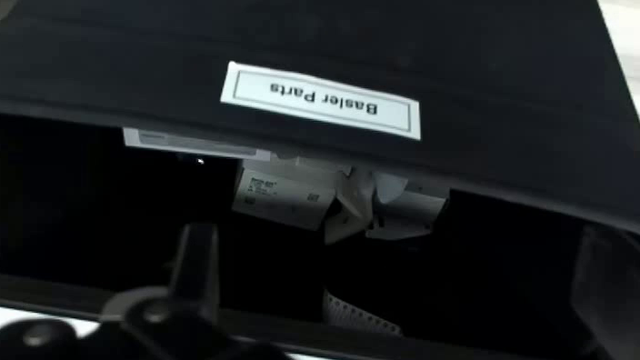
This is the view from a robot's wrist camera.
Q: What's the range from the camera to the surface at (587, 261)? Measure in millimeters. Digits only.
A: 160
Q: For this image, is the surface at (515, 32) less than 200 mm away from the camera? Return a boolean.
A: False
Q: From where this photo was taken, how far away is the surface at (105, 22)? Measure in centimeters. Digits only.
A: 31.9
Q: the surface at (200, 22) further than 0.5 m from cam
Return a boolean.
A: False
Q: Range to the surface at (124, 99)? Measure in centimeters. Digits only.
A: 28.1
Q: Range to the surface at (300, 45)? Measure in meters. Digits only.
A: 0.330
